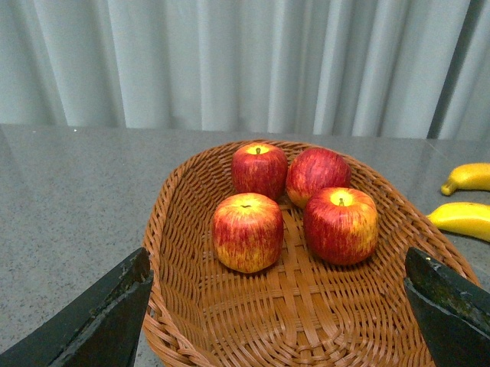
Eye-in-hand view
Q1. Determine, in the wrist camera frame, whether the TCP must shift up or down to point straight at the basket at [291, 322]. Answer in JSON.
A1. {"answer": "down"}

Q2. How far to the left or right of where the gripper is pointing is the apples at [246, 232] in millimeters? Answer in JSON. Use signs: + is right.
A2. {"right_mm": -7}

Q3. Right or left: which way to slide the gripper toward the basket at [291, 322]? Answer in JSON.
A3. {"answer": "right"}

